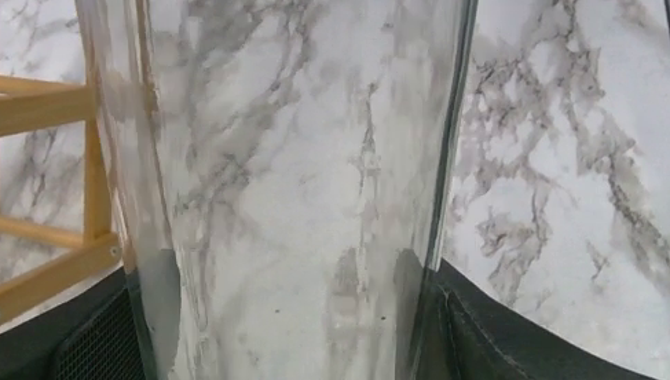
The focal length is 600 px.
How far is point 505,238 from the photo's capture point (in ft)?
1.271

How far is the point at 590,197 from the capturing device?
39.4 cm

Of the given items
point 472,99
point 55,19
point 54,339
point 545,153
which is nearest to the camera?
point 54,339

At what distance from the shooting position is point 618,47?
457mm

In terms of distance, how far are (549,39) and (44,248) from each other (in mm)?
417

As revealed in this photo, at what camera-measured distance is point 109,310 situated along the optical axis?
10.0 centimetres

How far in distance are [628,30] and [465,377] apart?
0.455 metres

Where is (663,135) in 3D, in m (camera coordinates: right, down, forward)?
(0.224, -0.037, 0.412)

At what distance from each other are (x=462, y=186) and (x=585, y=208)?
7.9 centimetres

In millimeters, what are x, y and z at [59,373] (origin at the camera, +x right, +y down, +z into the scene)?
(-36, 24, 76)

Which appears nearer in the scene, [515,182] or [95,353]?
[95,353]

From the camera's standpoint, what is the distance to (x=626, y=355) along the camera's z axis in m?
0.340

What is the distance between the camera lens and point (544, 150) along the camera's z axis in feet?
1.372

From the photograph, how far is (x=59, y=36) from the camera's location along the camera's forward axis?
0.562 metres

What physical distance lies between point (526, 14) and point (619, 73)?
0.091 m

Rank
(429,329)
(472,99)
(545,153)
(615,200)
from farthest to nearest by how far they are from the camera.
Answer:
(472,99), (545,153), (615,200), (429,329)

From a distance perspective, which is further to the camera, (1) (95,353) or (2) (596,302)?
(2) (596,302)

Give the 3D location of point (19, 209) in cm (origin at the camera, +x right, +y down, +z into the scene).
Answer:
(-24.7, 1.6, 45.7)

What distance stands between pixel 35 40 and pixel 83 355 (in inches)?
22.44

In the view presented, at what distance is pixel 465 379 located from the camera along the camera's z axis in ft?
0.288

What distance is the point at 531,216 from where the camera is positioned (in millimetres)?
393

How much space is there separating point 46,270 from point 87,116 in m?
0.097

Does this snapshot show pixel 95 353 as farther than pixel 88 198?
No
